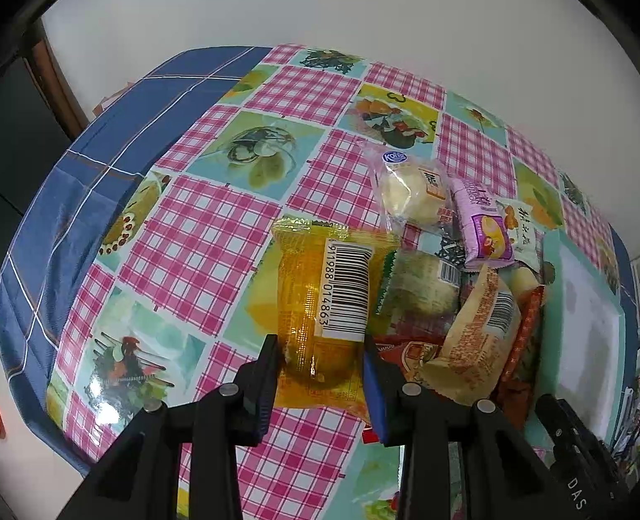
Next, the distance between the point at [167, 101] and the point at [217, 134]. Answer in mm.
168 mm

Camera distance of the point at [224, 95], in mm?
295 mm

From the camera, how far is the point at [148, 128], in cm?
27.1 cm

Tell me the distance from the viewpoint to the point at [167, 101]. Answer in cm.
29.9 cm

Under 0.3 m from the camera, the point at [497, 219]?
yep

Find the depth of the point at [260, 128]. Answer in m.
0.266 m

